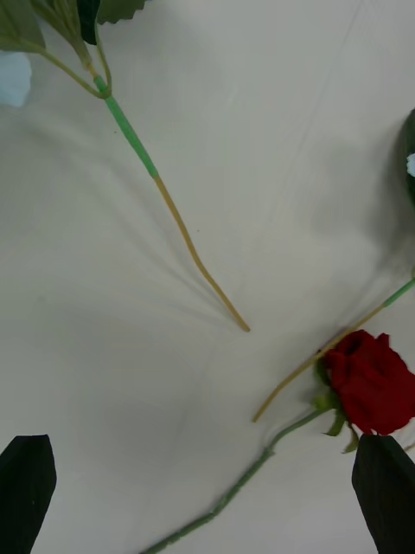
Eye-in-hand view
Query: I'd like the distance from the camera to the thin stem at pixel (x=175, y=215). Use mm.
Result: 205 millimeters
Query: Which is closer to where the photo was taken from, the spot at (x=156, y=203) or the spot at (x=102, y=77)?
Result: the spot at (x=102, y=77)
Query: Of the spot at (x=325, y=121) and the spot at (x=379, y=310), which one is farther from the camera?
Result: the spot at (x=379, y=310)
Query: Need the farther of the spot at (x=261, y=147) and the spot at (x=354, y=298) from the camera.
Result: the spot at (x=354, y=298)
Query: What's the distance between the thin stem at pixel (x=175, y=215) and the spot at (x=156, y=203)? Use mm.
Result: 14 millimeters
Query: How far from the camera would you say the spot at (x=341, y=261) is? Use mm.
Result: 262 millimeters
